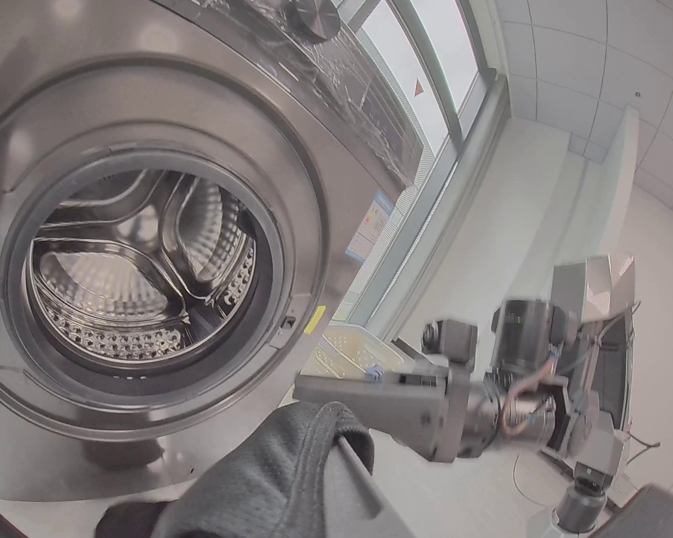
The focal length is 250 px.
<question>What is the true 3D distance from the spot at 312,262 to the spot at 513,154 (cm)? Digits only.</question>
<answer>278.7</answer>
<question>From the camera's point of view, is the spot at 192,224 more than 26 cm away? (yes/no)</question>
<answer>yes</answer>
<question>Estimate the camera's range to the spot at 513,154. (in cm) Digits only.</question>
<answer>212.3</answer>
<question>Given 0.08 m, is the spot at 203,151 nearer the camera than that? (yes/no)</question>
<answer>no</answer>
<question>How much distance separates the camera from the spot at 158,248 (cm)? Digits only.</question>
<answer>43.1</answer>
